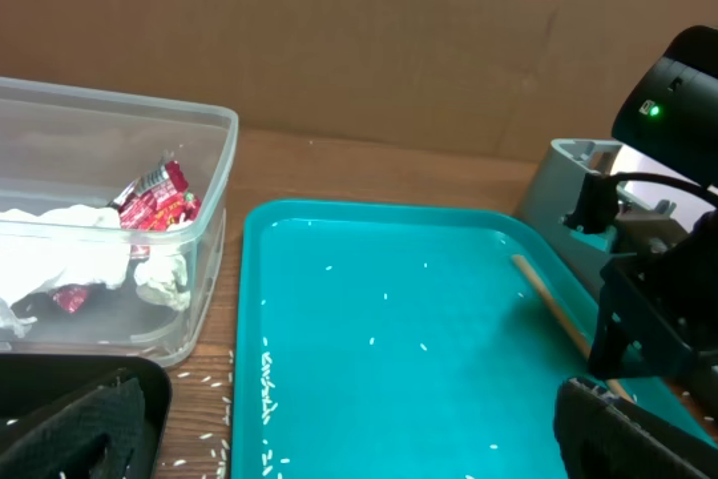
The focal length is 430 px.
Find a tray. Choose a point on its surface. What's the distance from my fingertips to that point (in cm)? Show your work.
Where the fingertips would meet: pixel (347, 393), depth ≈ 9.5 cm
Tray: pixel (395, 314), depth ≈ 34.2 cm
Ahead = object depth − fingertip depth = 34.2 − 9.5 = 24.7 cm
Right of the fingertips ≈ 3.6 cm
Down from the fingertips ≈ 2.4 cm
Distance = √(ahead² + right² + down²) = √(24.7² + 3.6² + 2.4²) = 25.1 cm
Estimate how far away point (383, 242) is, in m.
0.417
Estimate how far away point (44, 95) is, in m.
0.329
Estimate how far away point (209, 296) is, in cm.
31.8
